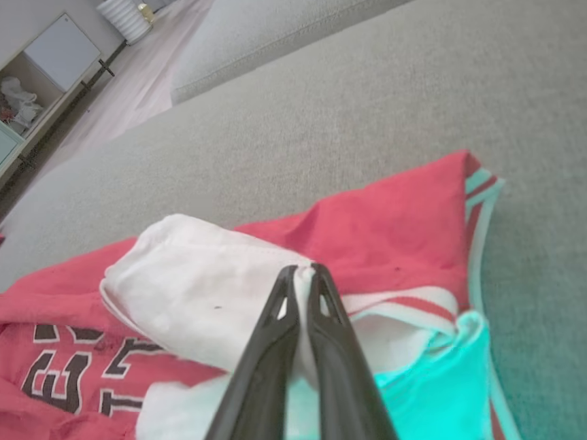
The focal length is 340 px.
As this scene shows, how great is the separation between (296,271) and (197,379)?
8.4cm

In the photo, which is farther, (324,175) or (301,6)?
(301,6)

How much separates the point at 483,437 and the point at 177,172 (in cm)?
26.5

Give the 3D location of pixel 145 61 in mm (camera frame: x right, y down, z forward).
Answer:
(-1064, -1134, 2496)

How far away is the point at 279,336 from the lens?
0.08m

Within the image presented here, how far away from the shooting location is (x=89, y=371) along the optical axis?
18.4 cm

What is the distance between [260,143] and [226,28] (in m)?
0.45

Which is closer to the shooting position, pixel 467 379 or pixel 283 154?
pixel 467 379

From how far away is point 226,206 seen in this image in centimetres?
21.9

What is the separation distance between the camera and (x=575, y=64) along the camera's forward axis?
0.16 m

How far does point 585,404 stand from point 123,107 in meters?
2.33

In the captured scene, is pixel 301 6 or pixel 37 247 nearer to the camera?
pixel 37 247

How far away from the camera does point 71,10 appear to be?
286.7 cm

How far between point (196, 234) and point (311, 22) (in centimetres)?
45.0

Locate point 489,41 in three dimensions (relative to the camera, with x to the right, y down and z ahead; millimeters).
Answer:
(116, -106, 201)

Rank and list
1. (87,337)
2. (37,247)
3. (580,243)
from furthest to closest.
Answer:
(37,247), (87,337), (580,243)

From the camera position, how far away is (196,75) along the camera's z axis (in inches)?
23.15

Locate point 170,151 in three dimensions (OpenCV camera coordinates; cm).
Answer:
(-11.4, -6.3, 31.8)

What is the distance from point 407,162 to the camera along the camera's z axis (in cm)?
17.0

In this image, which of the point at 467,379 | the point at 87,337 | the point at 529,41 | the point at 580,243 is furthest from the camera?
the point at 87,337

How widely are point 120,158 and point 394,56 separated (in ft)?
1.00

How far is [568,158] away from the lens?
134 mm

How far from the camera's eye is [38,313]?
0.725 ft
